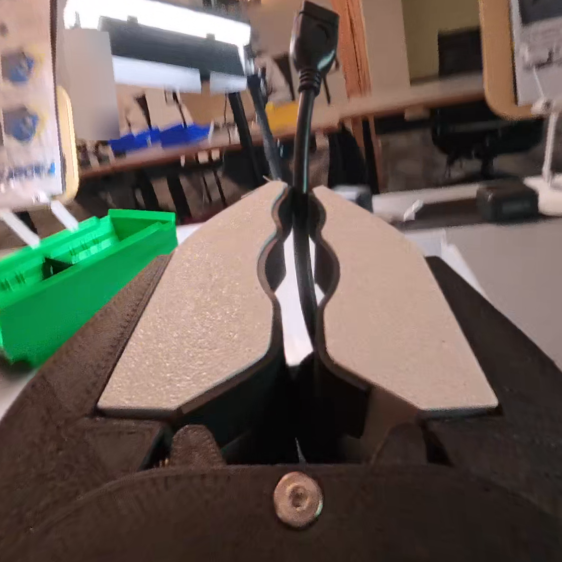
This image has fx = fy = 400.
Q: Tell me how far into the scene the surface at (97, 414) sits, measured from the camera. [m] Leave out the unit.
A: 0.068
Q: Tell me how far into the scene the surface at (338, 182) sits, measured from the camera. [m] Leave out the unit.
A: 2.298
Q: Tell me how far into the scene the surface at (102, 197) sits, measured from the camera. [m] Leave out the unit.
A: 2.572
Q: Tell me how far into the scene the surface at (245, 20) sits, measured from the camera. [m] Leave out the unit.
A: 0.632
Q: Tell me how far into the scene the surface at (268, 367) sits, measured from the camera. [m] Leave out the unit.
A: 0.074
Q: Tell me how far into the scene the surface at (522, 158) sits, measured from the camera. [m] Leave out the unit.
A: 2.882
